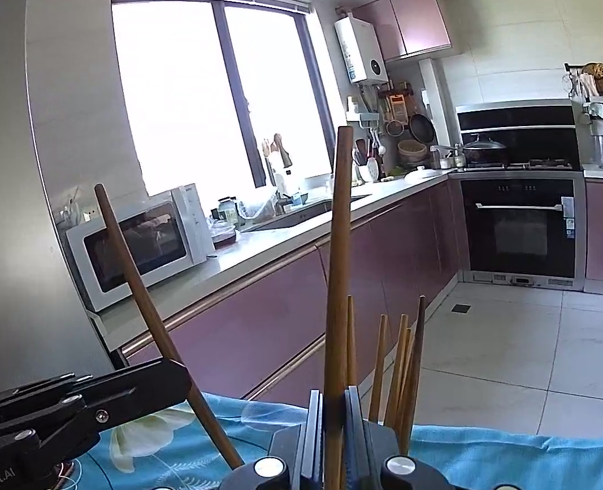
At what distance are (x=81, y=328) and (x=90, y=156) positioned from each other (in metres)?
0.860

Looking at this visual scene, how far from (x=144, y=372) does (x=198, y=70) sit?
1898 millimetres

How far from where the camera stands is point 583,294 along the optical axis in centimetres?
167.9

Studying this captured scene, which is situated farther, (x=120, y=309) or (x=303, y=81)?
(x=303, y=81)

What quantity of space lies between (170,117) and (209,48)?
1.747 ft

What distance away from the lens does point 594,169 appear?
1568mm

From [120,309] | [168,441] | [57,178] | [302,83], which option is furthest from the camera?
[302,83]

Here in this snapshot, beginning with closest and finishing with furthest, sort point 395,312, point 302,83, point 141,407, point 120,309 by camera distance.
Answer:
point 141,407 → point 120,309 → point 395,312 → point 302,83

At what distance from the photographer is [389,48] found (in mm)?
2392

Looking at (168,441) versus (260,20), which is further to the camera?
(260,20)

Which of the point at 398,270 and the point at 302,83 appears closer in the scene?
the point at 398,270

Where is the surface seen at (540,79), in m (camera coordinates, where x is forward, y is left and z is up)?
(1.919, -1.685, 1.344)

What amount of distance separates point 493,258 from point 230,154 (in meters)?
1.800

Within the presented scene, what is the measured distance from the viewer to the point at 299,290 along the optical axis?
113.0cm

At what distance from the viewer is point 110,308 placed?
881 mm

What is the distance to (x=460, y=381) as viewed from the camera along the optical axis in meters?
1.357

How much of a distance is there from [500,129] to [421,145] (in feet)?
2.177

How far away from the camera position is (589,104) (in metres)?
1.676

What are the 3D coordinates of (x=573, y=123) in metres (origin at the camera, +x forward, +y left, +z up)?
(1.773, -1.833, 0.979)

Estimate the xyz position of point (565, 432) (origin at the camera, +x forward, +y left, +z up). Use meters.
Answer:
(0.870, -0.988, -0.646)

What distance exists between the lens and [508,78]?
2.092 meters

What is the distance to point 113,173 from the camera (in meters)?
1.210

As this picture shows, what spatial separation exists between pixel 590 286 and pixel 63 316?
2.553 metres
